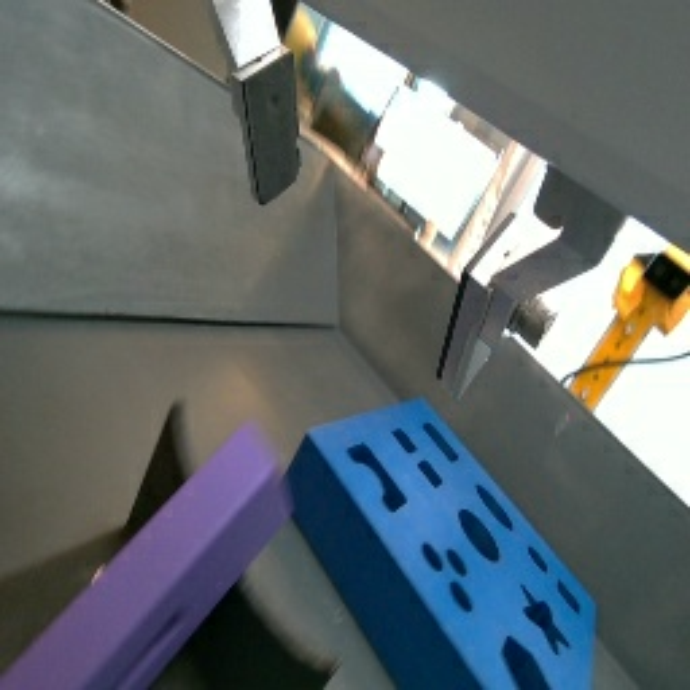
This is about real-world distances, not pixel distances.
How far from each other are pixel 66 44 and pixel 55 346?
0.613ft

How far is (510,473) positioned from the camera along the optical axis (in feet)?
1.74

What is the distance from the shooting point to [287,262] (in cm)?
55.0

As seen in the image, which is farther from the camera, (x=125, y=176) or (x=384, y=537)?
(x=125, y=176)

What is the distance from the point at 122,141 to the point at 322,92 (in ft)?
6.62

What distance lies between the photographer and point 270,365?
455 mm

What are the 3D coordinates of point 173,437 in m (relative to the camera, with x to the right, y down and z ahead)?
(-0.081, 0.035, 0.208)

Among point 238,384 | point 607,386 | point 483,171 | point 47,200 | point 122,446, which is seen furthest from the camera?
point 483,171

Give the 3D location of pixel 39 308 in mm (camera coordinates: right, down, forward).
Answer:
(-215, -20, 300)

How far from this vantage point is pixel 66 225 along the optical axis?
32.0cm

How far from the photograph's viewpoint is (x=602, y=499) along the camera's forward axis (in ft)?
1.60

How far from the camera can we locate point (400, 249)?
62.2 cm

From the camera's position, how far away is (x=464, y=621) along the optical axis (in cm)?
27.2

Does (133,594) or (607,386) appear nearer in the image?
(133,594)

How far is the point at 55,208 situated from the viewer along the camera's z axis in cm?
31.5

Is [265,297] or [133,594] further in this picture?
[265,297]

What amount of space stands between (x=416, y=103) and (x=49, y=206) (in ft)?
6.14

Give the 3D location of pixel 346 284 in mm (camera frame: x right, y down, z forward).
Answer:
(14, -70, 653)

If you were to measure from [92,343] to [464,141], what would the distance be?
176.6cm

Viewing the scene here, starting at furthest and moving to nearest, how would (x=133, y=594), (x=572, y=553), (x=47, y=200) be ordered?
(x=572, y=553) > (x=47, y=200) > (x=133, y=594)

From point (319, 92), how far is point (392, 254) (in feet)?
5.96

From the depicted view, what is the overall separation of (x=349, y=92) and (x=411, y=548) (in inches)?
83.40

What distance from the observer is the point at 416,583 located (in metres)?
0.27
